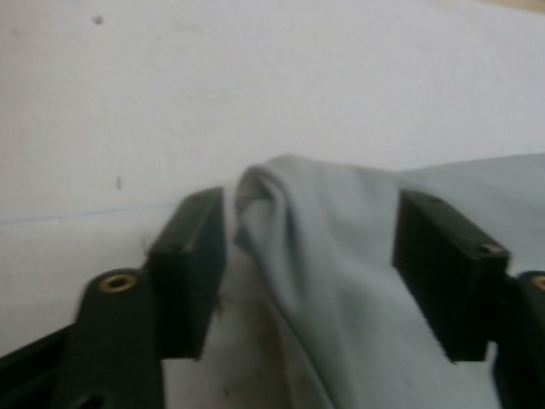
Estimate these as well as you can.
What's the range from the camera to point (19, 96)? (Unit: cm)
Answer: 14.6 cm
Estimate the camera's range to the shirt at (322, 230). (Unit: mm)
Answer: 124 mm
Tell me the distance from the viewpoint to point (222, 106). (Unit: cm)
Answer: 17.6 cm
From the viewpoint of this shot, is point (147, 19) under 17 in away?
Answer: yes
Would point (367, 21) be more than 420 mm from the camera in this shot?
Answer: no
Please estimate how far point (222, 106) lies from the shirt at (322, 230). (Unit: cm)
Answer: 8.6 cm
